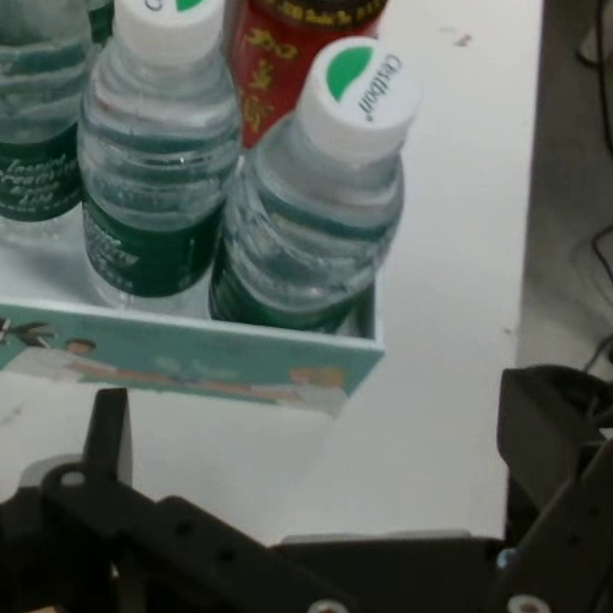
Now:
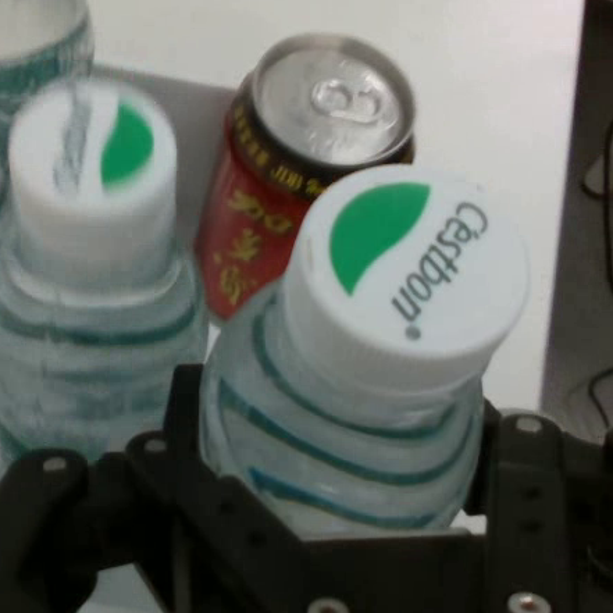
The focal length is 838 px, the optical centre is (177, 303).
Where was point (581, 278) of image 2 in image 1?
[580, 145]
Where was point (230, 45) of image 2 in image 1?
out of view
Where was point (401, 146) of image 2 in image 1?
out of view
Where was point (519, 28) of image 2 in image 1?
out of view
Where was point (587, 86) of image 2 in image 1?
out of view
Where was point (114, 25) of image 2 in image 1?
out of view
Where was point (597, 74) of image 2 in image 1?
out of view
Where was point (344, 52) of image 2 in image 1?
out of view
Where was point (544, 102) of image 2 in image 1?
out of view
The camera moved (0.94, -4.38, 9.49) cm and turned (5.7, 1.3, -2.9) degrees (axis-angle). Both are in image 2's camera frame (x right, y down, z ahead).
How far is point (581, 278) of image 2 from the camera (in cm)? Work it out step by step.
In image 1: (580, 145)
Lens distortion: small
Without the rotation = (580, 145) rotated by (-5.7, -1.3, 2.9) degrees = (557, 251)
Disparity in y = 251 - 278 = -27 px
Pixels from centre = 251 - 303 = -52 px
Depth = (focal length × move down - pixels from centre × move ahead) / disparity = (838 × (-4.38) - (-52) × 9.49) / (-27) = (-3670.44 - (-493.48)) / (-27) = -3176.96 / (-27) = 117.7 cm
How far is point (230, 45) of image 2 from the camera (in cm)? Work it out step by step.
In image 1: out of view, so can't triangulate
Depth by eye ≈ 43.4 cm
